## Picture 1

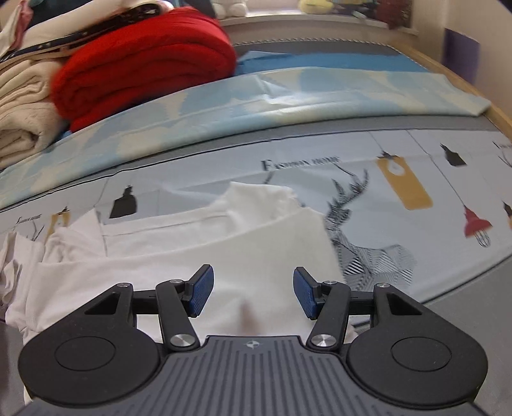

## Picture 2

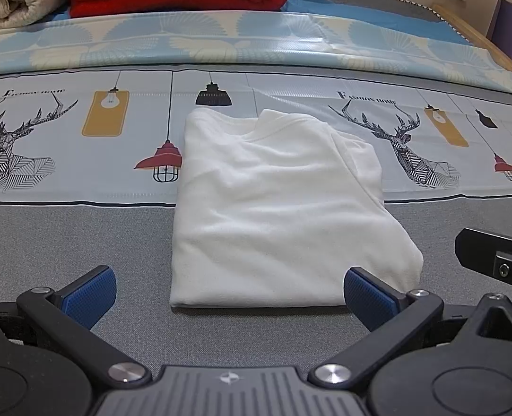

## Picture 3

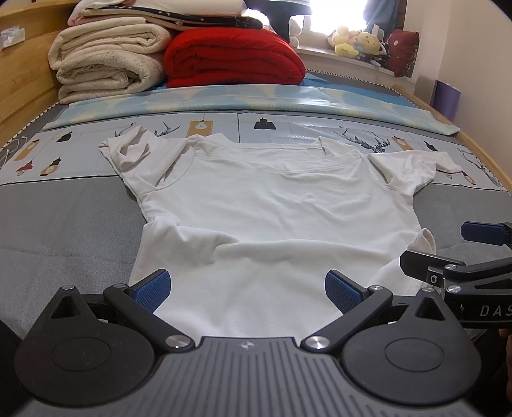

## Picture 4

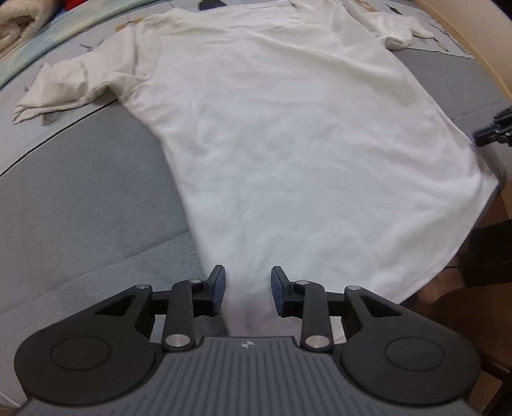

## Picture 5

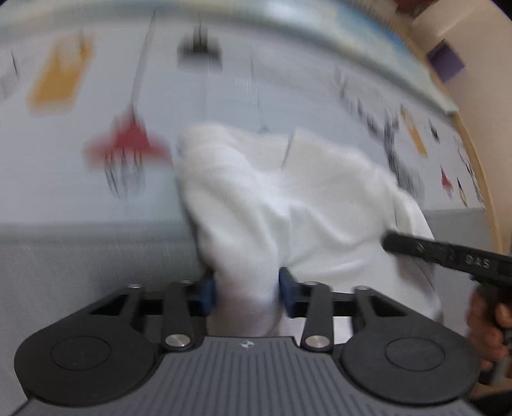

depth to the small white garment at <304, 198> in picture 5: 18.4 centimetres
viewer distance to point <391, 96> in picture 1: 45.6 centimetres
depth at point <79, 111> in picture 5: 16.7 centimetres
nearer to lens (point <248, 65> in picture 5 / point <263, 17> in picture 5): Point <248, 65> in picture 5
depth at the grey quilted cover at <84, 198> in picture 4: 20.2 centimetres
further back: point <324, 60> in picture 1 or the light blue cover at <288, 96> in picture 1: Point <324, 60> in picture 1
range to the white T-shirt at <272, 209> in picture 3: 35.3 centimetres
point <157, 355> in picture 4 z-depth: 5.4 centimetres
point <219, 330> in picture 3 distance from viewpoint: 21.9 centimetres
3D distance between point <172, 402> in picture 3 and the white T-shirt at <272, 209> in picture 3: 32.3 centimetres
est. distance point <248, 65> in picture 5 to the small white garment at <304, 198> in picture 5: 19.8 centimetres
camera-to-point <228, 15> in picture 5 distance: 28.3 centimetres
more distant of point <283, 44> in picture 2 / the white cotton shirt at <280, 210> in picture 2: Point <283, 44> in picture 2
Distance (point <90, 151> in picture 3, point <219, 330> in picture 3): 51.1 centimetres
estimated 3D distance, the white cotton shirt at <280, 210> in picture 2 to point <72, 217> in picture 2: 22.2 centimetres
